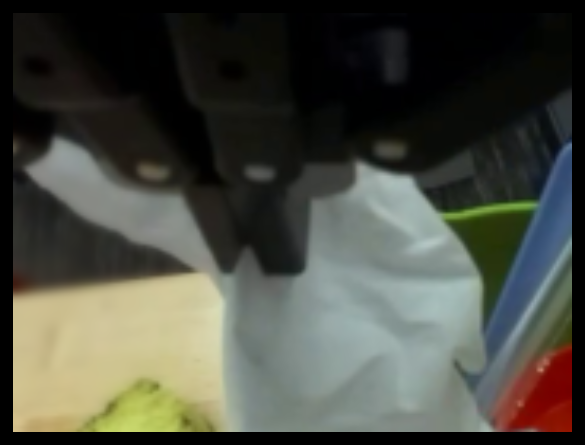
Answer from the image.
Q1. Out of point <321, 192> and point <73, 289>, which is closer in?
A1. Point <321, 192>

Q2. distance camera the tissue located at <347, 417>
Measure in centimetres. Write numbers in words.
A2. Seventeen centimetres

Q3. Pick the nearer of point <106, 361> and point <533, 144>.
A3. Point <106, 361>

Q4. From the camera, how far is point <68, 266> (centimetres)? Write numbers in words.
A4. One hundred ninety-two centimetres

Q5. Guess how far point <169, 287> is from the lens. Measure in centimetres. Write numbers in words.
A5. Forty-eight centimetres

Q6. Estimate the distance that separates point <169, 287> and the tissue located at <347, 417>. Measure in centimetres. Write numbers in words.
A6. Thirty-two centimetres

